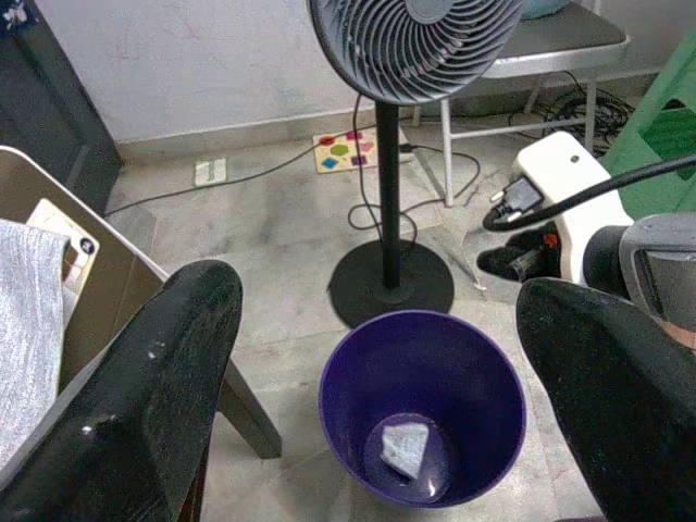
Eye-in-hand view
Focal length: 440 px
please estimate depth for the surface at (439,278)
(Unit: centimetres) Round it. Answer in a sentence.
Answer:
The distance between the lens and the surface at (439,278) is 105 centimetres.
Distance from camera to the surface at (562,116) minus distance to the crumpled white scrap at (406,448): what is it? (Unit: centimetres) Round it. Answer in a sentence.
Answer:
Compared with the crumpled white scrap at (406,448), the surface at (562,116) is farther from the lens by 61 centimetres.
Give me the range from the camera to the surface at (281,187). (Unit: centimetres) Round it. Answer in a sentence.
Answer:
The distance from the camera to the surface at (281,187) is 130 centimetres.
